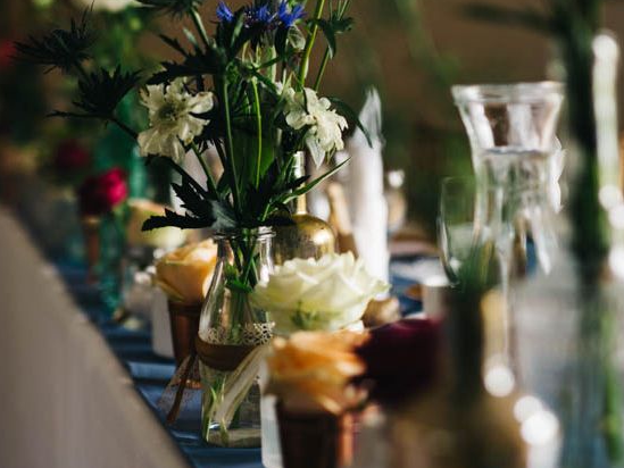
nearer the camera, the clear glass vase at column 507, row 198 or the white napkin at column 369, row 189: The clear glass vase.
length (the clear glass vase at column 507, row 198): 0.18 metres.
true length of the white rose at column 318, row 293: 0.09 metres.
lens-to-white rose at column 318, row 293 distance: 1.22 metres.
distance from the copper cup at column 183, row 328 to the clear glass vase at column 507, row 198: 0.38 metres.
